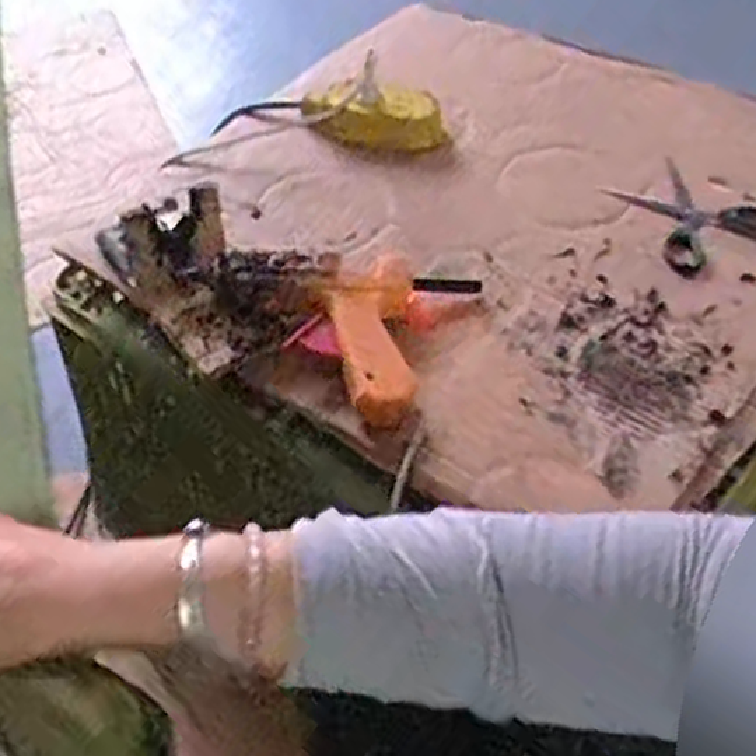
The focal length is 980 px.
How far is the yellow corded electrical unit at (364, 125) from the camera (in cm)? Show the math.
Edges: (301, 112), (444, 122)
Real size: about 13.5 cm
Apparent size = sqrt((444 - 301)^2 + (122 - 112)^2) = 143 px
Distance = focal length * real size / apparent size = 980 * 13.5 / 143 = 92.5 cm
